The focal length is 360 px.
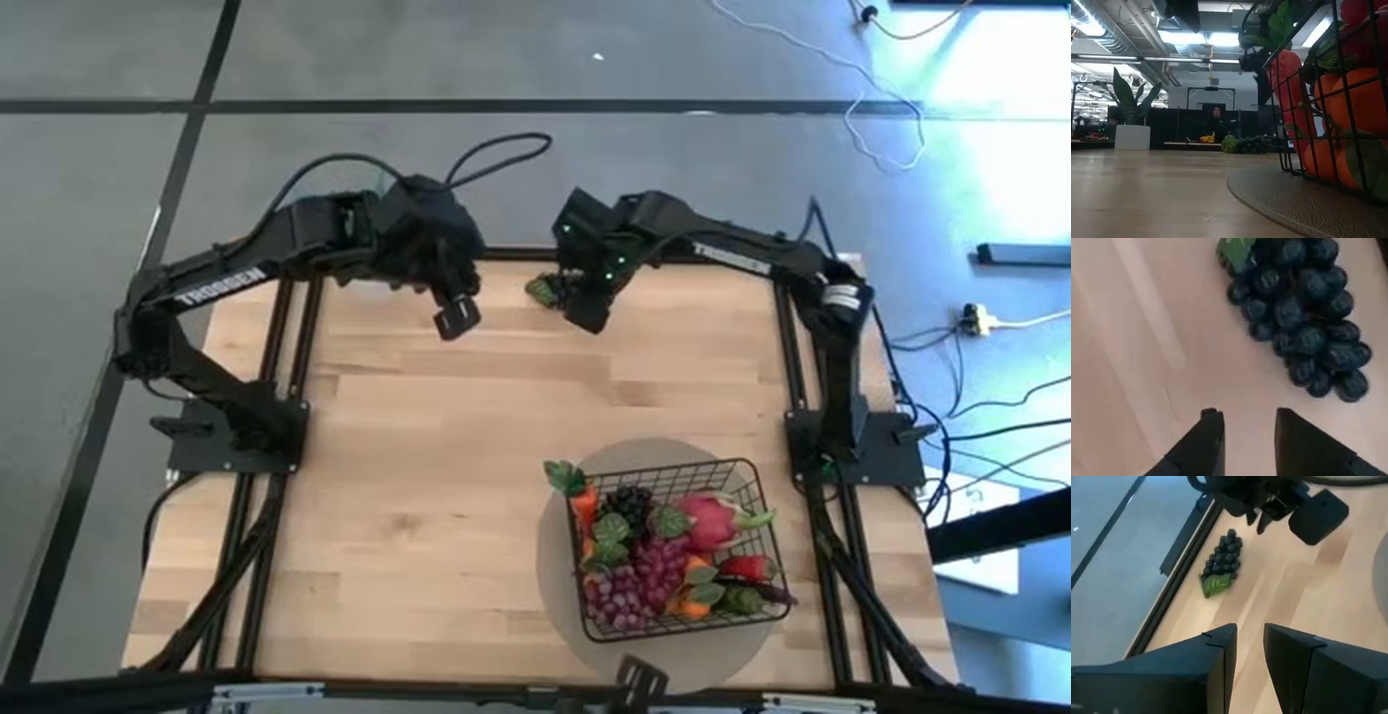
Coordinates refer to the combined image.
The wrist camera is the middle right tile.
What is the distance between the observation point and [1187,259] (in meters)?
0.236

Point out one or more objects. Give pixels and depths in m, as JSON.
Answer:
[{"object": "dark grapes", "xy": [1300, 307], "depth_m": 0.204}]

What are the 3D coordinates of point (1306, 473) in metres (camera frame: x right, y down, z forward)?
(0.016, 0.025, 0.077)

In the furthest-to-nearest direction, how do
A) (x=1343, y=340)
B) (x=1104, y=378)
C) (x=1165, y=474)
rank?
(x=1104, y=378), (x=1343, y=340), (x=1165, y=474)

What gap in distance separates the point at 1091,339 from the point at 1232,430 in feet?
0.361

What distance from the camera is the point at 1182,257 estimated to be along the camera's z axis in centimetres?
23.6

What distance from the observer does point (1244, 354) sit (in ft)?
0.797

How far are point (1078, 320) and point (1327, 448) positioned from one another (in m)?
0.194

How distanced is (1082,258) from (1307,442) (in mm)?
199

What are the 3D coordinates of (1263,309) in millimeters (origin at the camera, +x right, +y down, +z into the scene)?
(19, -27, 215)

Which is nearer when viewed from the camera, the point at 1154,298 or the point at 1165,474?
the point at 1165,474

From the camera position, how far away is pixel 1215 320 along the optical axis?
24.0 cm

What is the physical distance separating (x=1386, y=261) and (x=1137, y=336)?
0.172 metres

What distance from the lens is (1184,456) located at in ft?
0.248

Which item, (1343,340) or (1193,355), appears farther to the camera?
(1193,355)

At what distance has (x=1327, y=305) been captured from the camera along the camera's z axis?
20.7 centimetres

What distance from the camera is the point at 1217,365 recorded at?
0.790 feet

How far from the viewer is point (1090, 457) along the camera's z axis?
232mm
